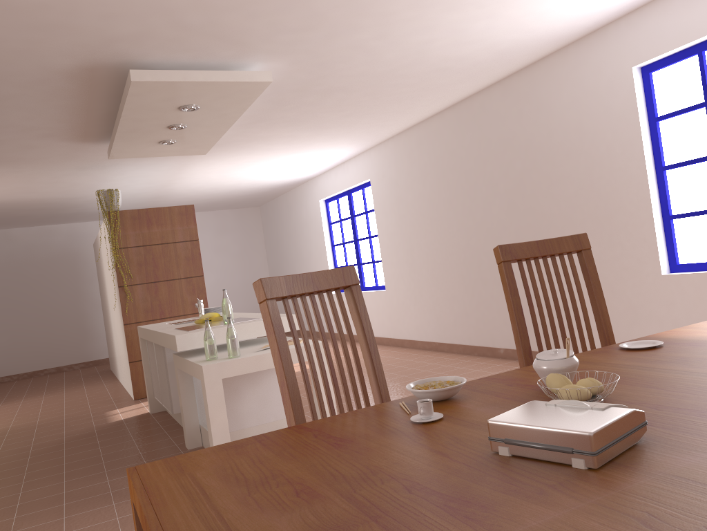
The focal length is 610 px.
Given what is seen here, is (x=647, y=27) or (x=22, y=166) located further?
(x=22, y=166)

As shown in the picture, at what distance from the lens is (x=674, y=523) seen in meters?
0.65

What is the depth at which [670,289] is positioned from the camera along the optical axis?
414cm

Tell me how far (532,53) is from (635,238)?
1623 mm

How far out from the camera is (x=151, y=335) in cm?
477

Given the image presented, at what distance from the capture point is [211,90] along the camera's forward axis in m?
4.08

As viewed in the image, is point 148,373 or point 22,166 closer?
point 148,373

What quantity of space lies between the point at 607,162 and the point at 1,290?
954 centimetres

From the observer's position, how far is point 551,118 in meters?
4.90

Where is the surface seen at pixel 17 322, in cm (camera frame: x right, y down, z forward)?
(-556, 94, 1014)

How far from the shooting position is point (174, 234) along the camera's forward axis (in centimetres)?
670

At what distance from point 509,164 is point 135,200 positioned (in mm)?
5882

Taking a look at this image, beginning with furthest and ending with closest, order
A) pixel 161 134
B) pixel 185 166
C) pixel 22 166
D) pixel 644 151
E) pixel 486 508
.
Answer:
pixel 185 166 > pixel 22 166 > pixel 161 134 > pixel 644 151 > pixel 486 508

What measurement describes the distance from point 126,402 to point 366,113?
3.84 meters

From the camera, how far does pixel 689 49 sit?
3.90 metres

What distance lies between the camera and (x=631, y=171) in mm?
4294

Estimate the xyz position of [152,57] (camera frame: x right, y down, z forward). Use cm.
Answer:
(-123, -127, 374)

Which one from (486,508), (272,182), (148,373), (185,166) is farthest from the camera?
(272,182)

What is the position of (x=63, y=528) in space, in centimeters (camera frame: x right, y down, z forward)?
(-141, 127, 297)

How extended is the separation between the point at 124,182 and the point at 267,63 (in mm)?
4175

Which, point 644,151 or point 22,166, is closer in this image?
point 644,151

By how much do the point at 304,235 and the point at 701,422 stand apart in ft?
30.4

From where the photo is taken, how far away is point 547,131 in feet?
16.3
